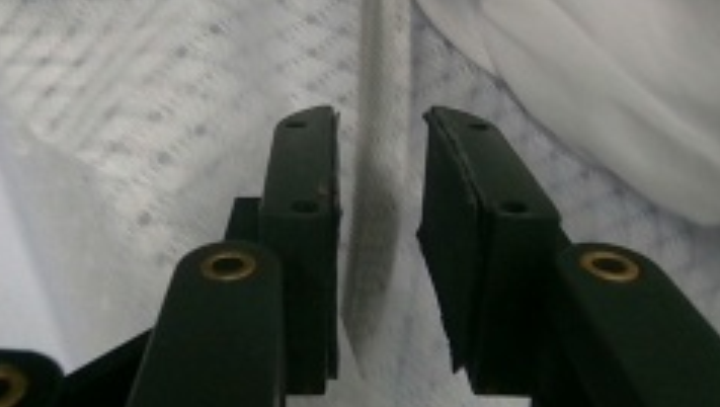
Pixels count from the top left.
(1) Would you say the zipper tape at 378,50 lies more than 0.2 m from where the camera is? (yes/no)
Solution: no
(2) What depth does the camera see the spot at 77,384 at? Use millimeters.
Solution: approx. 61 mm
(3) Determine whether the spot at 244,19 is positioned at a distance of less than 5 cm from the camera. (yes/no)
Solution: no
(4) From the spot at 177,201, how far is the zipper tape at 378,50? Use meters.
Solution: approx. 0.040 m
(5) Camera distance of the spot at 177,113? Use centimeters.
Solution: approx. 10.3 cm
